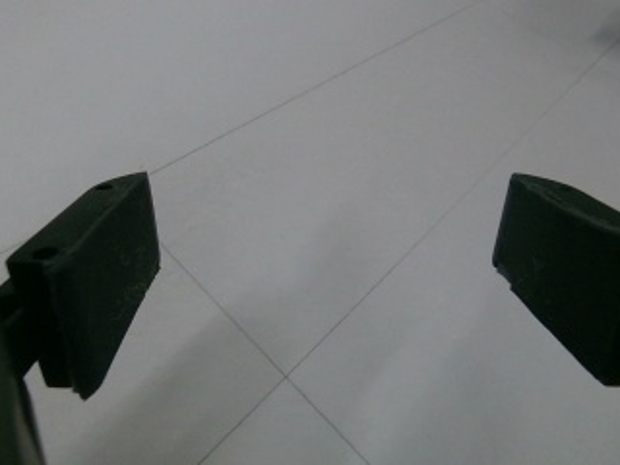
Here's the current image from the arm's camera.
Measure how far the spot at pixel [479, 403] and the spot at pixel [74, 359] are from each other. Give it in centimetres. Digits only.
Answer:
12.4
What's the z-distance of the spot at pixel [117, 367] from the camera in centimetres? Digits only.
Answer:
12.1
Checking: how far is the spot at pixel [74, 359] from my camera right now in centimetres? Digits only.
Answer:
6.7
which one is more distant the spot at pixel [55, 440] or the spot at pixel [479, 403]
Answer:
spot at pixel [479, 403]
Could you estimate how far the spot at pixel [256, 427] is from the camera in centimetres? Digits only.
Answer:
12.0
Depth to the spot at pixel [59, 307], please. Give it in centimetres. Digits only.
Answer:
6.4
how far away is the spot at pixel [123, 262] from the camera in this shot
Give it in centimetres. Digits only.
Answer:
8.2
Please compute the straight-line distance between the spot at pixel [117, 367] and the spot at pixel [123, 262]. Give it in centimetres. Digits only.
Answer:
5.5
